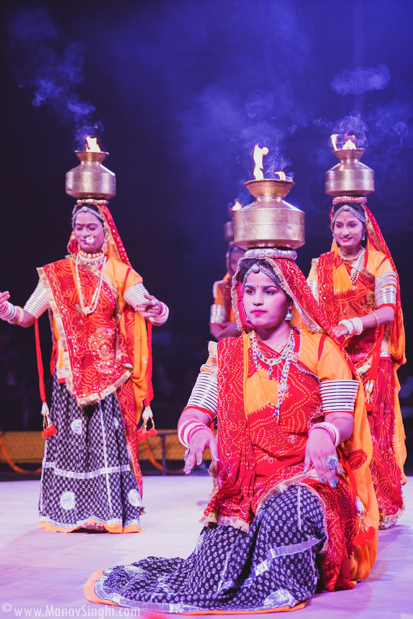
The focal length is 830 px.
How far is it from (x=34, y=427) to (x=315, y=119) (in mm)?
4016

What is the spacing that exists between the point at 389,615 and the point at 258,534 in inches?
19.9

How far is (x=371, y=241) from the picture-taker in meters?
5.09

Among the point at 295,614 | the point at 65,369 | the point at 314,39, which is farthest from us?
the point at 314,39

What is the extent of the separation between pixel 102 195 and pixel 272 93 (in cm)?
361

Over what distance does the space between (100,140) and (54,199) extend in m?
0.77

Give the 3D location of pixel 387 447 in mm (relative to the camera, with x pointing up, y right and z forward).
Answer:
(-811, 1064, 4875)

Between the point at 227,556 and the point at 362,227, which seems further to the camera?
the point at 362,227

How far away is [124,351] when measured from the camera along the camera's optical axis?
4.95m

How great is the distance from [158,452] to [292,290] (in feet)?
16.4

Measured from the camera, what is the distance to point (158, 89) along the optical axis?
8423 millimetres

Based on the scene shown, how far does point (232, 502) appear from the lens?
3031 millimetres

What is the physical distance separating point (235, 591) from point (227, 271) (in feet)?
12.0

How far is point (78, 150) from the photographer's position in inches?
201

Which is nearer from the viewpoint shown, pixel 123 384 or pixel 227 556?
pixel 227 556

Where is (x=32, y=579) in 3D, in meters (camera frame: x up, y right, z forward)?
(-1.10, -0.71, 3.37)

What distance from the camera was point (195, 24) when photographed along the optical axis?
821 cm

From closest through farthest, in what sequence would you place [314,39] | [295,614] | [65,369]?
[295,614]
[65,369]
[314,39]

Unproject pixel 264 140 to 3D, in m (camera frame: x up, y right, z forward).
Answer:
(1.64, 0.56, 8.06)

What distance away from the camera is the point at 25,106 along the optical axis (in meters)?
8.26

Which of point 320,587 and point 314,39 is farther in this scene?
point 314,39

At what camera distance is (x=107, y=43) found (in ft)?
27.2

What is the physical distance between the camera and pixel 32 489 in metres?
6.43
